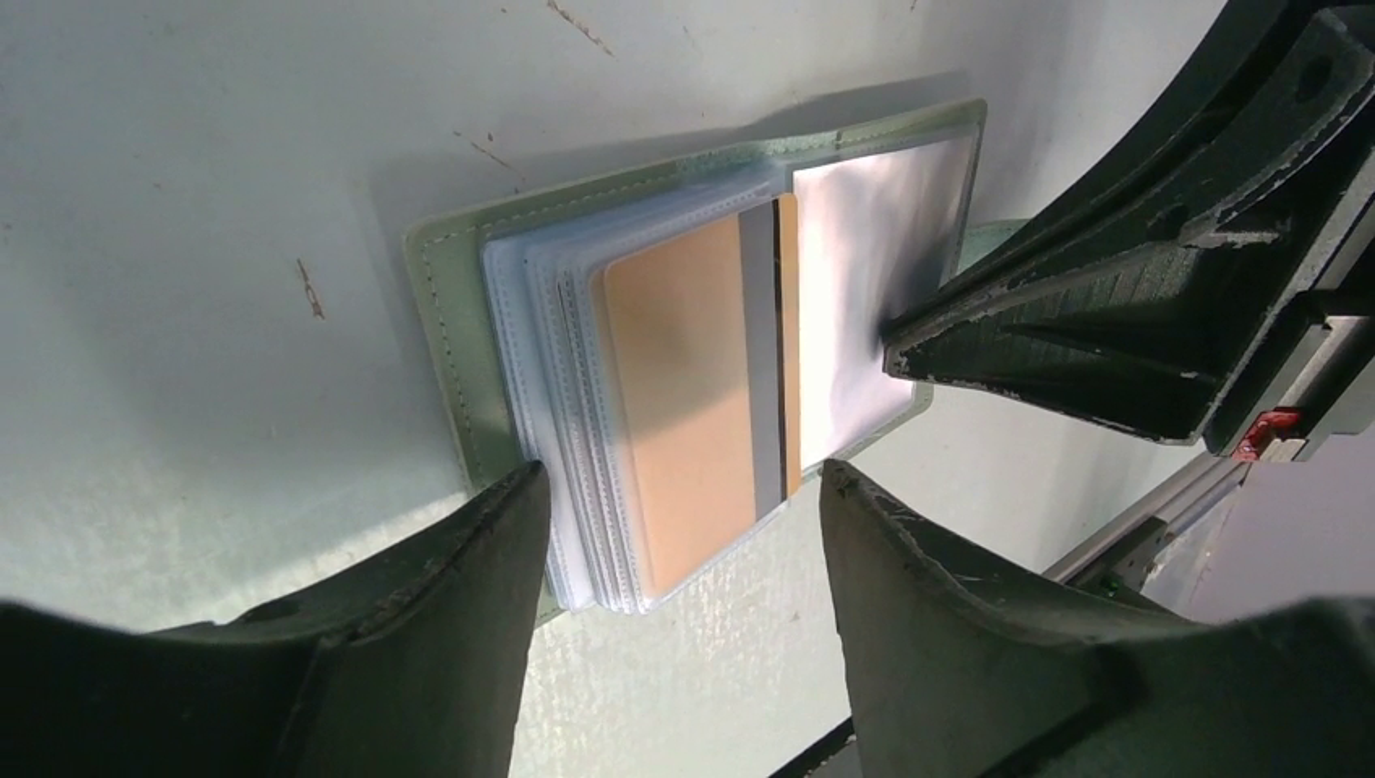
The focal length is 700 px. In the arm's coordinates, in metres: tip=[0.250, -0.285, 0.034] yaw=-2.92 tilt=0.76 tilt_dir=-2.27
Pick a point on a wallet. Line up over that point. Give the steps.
Wallet: pixel (660, 300)
Going straight down, the gripper lands at: (658, 455)
Gap right in the picture ≈ 0.000 m
Gap up in the picture ≈ 0.038 m
Picture right, in the arm's axes = (cos(yaw), sin(yaw)) = (cos(-2.92), sin(-2.92)) = (-0.976, -0.220)
Picture up, in the arm's axes = (-sin(yaw), cos(yaw)) = (0.220, -0.976)
Move = gap right · picture right + gap up · picture up = 0.000 · (-0.976, -0.220) + 0.038 · (0.220, -0.976) = (0.008, -0.037) m
New position = tip + move = (0.250, -0.285) + (0.008, -0.037) = (0.258, -0.322) m
Length of the move = √(0.008² + (-0.037)²) = 0.038 m
Lined up before the move (within 0.02 m)? 0.038 ≥ 0.02, so no
